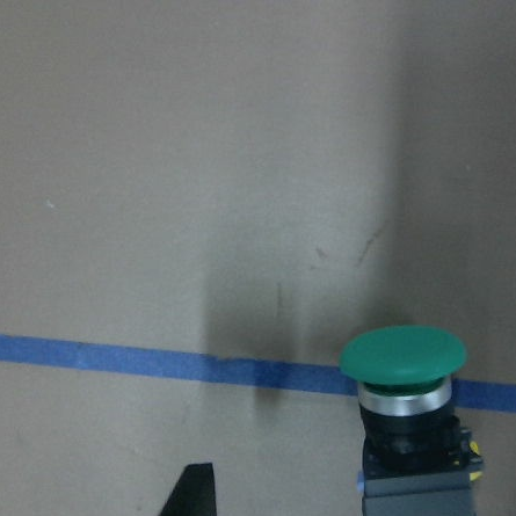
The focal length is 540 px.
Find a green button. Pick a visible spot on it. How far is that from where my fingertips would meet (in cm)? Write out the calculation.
Where the fingertips would meet: pixel (374, 473), depth ≈ 16.0 cm
Green button: pixel (411, 354), depth ≈ 16.5 cm
Ahead = object depth - fingertip depth = 16.5 - 16.0 = 0.5 cm
Right of the fingertips ≈ 1.2 cm
Down from the fingertips ≈ -3.5 cm
Total distance = √(ahead² + right² + down²) = √(0.5² + 1.2² + (-3.5)²) = 3.7 cm
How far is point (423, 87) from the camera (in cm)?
17.4
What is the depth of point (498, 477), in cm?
19.1
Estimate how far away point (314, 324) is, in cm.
18.6
